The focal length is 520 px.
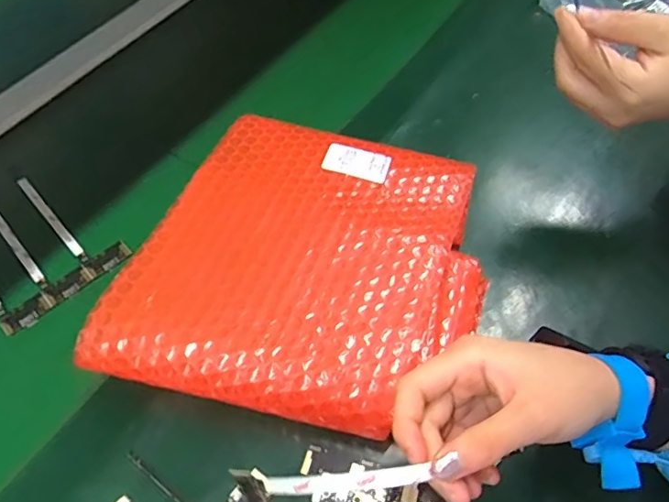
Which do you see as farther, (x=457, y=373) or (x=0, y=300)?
(x=0, y=300)

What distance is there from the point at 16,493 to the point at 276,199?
25.6cm

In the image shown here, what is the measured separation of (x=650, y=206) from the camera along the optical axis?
0.445m

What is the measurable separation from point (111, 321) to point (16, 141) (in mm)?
316

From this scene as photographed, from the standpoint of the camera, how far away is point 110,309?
13.25 inches

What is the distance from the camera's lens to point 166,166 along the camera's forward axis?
52.3 cm

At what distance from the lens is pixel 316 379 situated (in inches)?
12.55

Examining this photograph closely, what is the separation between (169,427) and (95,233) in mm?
201

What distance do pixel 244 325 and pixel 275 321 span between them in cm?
2.0

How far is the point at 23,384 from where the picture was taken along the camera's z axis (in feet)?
1.352

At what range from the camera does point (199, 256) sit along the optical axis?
0.367 metres

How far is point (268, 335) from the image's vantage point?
334 mm

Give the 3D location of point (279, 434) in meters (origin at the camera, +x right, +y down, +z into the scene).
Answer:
(-0.037, 0.126, 0.356)

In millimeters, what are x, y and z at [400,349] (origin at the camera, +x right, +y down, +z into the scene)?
(42, 63, 329)

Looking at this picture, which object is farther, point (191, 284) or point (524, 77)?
point (524, 77)

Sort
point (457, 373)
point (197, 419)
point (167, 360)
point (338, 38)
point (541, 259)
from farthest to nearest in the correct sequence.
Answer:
point (338, 38) → point (541, 259) → point (197, 419) → point (167, 360) → point (457, 373)

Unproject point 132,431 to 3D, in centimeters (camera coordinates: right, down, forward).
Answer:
(-13.6, 12.2, 36.1)

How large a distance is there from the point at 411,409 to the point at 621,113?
0.860ft

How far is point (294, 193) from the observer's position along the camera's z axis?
40.4cm

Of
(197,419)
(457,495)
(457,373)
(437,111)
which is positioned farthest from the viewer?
(437,111)

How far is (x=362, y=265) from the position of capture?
369 mm

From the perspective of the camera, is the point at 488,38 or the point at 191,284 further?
the point at 488,38

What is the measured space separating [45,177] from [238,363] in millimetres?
330
